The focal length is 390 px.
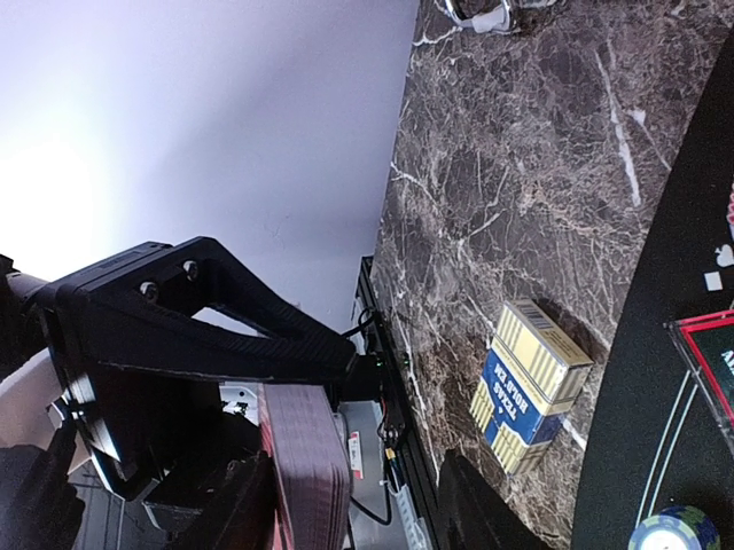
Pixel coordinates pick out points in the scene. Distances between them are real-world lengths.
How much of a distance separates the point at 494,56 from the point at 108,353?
0.30m

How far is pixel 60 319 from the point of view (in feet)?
0.32

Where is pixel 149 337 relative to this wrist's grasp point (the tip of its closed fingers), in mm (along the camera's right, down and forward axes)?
(-56, -35, 1)

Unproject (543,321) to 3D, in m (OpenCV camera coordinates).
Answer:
(0.106, 0.026, 0.204)

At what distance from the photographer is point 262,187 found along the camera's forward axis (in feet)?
1.80

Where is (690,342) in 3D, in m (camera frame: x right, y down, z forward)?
(0.128, 0.025, 0.110)

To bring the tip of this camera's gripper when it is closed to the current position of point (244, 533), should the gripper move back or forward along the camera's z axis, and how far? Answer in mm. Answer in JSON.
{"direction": "back", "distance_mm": 18}

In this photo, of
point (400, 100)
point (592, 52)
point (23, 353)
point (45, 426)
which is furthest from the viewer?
point (400, 100)

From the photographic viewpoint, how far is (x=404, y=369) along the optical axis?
1.498 ft

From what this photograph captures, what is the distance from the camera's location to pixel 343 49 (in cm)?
44.9

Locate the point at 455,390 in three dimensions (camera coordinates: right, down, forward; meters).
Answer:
(0.087, 0.100, 0.325)

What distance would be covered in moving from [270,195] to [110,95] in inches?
10.85

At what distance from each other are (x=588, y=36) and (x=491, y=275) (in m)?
0.17

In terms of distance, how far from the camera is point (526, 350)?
0.20m

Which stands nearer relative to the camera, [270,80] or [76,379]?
[76,379]

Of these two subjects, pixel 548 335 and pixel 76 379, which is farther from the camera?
pixel 548 335

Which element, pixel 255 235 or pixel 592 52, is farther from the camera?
pixel 255 235

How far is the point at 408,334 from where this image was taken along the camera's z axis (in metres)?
0.45

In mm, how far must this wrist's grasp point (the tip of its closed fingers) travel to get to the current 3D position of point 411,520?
391

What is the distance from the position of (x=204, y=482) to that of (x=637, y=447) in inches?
7.40

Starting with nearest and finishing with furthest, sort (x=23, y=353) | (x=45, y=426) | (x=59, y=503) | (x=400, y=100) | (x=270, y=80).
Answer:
(x=59, y=503) < (x=45, y=426) < (x=23, y=353) < (x=270, y=80) < (x=400, y=100)

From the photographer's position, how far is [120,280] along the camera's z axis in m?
0.10

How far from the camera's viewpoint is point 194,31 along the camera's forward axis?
39.6cm

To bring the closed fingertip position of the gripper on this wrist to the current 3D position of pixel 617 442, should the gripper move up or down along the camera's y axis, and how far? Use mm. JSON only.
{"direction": "down", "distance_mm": 27}

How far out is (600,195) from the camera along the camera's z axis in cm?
16.8

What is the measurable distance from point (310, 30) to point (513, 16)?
0.31 meters

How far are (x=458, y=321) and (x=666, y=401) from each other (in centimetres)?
20.9
